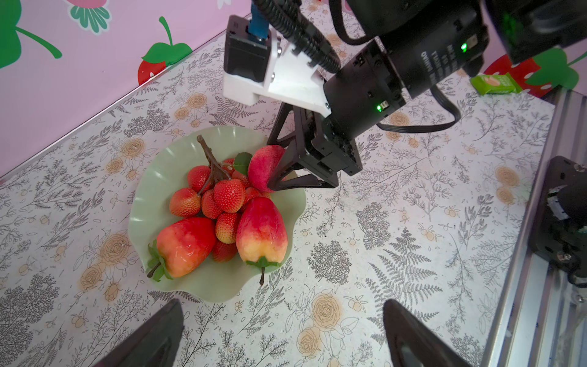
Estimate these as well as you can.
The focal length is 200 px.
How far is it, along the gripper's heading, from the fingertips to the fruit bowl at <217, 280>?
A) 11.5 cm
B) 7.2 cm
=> A)
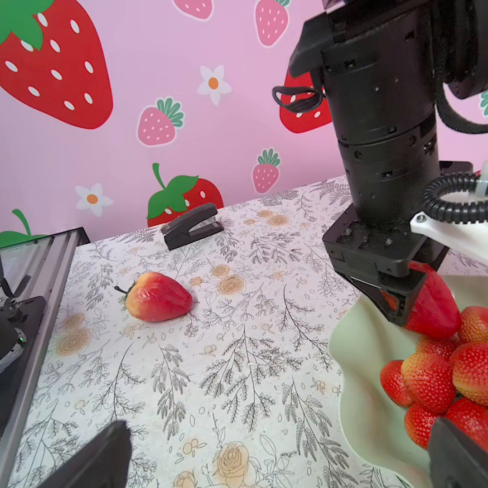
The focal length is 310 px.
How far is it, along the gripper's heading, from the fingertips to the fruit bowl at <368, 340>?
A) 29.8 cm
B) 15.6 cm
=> B)
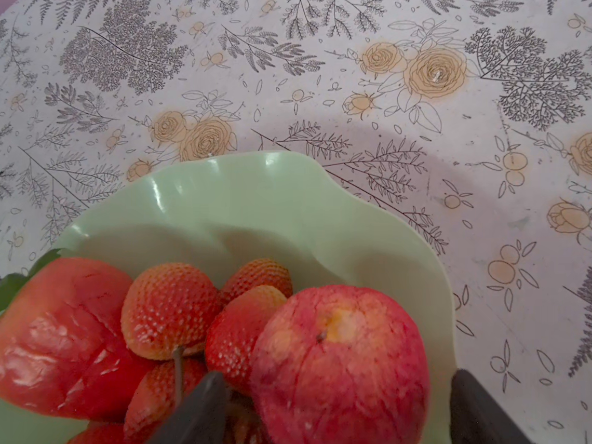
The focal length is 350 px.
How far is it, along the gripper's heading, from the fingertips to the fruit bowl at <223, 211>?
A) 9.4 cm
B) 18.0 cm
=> A)
